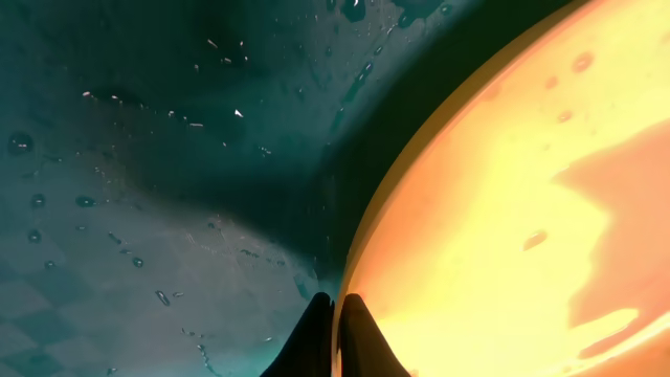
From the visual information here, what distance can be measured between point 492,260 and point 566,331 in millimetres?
65

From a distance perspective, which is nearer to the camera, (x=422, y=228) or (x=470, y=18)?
(x=470, y=18)

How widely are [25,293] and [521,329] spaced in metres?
0.16

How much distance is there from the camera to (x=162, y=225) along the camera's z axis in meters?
0.08

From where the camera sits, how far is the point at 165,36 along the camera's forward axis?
64 mm

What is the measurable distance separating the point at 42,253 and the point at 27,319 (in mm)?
24

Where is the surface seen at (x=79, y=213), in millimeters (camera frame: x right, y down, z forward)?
(-59, 5, 78)

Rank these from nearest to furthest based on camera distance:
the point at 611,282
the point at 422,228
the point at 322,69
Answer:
the point at 322,69 → the point at 422,228 → the point at 611,282

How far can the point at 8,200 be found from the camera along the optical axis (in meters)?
0.07

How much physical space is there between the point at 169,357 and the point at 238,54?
0.316 feet

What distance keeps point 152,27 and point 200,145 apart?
24 mm

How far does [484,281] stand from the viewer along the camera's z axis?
0.11 meters

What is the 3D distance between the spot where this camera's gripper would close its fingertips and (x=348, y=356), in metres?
0.03

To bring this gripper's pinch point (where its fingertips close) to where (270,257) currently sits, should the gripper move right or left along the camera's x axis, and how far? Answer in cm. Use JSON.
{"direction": "left", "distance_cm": 1.8}

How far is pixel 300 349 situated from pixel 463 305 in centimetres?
7.3

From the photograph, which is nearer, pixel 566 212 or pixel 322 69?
pixel 322 69

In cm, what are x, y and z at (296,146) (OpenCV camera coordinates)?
(-0.9, -1.0, 8.1)

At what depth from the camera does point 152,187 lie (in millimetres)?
78

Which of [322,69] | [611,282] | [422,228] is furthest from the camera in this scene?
[611,282]

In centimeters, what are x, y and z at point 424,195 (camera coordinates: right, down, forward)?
(2.4, 0.2, 9.2)

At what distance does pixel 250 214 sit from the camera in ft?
0.29

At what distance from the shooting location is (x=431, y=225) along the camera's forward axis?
97 mm

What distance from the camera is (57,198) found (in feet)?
0.25

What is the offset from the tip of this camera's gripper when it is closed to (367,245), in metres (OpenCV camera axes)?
(0.010, -0.018, 0.000)

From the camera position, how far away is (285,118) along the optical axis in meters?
0.08

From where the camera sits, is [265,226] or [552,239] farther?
[552,239]

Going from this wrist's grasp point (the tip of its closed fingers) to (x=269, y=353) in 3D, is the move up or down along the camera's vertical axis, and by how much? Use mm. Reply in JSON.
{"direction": "down", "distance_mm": 23}
